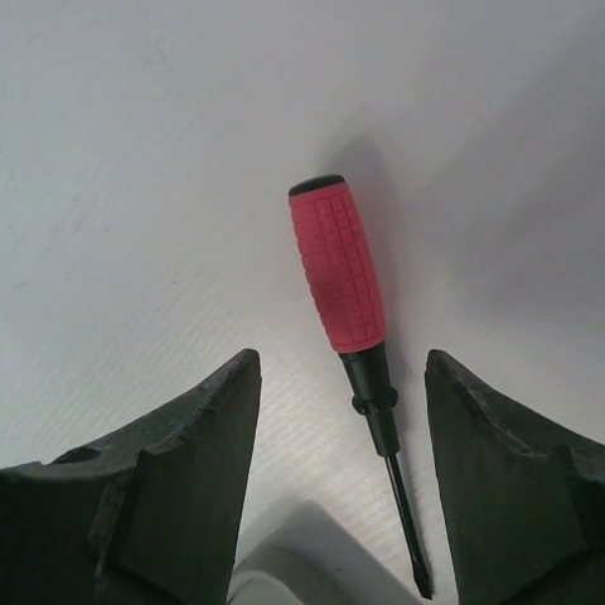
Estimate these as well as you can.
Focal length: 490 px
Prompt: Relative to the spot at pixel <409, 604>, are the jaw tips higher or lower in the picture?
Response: Higher.

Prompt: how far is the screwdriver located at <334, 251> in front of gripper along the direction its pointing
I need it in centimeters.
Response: 2.6 cm.

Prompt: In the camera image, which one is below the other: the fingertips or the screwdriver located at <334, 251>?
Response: The fingertips.

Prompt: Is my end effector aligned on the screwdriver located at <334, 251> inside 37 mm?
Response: Yep.

